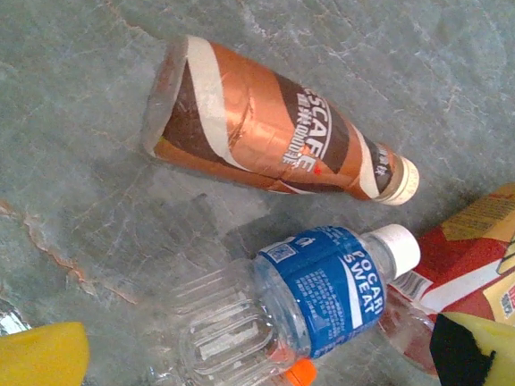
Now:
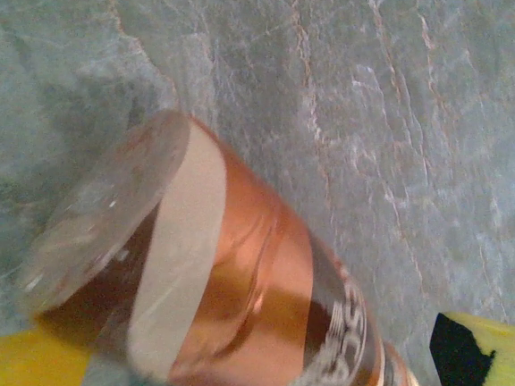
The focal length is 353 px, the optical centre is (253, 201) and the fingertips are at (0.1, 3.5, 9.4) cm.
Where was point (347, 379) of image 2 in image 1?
[327, 132]
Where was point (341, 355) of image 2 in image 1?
[315, 118]
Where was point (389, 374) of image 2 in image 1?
[373, 148]
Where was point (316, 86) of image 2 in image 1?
[248, 5]
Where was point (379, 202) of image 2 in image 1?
[327, 59]
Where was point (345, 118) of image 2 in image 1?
[276, 16]
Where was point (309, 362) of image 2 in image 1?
[296, 123]
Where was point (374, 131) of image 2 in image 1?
[299, 15]
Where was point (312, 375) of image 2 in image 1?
[303, 133]
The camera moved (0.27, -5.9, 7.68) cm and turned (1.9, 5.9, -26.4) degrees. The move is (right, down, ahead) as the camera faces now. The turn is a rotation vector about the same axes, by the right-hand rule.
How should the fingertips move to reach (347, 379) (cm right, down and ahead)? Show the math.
In image 1: (327, 132)
Lens distortion: small
Without the rotation = (327, 132) rotated by (-1.9, -5.9, 26.4) degrees = (310, 176)
Shift in y = 176 - 379 = -203 px
Pixels from centre = 176 - 201 = -25 px
Depth = (focal length · move down - pixels from centre · move ahead) / shift = (353 · (-5.9) - (-25) · 7.68) / (-203) = (-2082.7 - (-192)) / (-203) = -1890.7 / (-203) = 9.3 cm
Right of the camera = (x - centre x) · depth / focal length = (347 - 253) · 9.3 / 353 = 2.5 cm
Down from the camera = (y - centre y) · depth / focal length = (379 - 201) · 9.3 / 353 = 4.7 cm
Offset = (right, down, depth) - fingertips = (2.5, 4.7, 9.3) - (0.1, 3.5, 9.4) = (2.4, 1.2, -0.1) cm
Would closing now pinch that exact spot? maybe
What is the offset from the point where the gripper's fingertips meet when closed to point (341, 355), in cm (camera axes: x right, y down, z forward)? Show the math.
In image 1: (315, 118)
Lens distortion: small
Without the rotation = (315, 118) rotated by (-1.9, -5.9, 26.4) degrees = (306, 158)
Shift in y = 158 - 355 = -197 px
Pixels from centre = 158 - 201 = -43 px
Depth = (focal length · move down - pixels from centre · move ahead) / shift = (353 · (-5.9) - (-43) · 7.68) / (-197) = (-2082.7 - (-330.24)) / (-197) = -1752.46 / (-197) = 8.9 cm
Right of the camera = (x - centre x) · depth / focal length = (341 - 253) · 8.9 / 353 = 2.2 cm
Down from the camera = (y - centre y) · depth / focal length = (355 - 201) · 8.9 / 353 = 3.9 cm
Offset = (right, down, depth) - fingertips = (2.2, 3.9, 8.9) - (0.1, 3.5, 9.4) = (2.1, 0.4, -0.5) cm
Would closing now pinch that exact spot? maybe
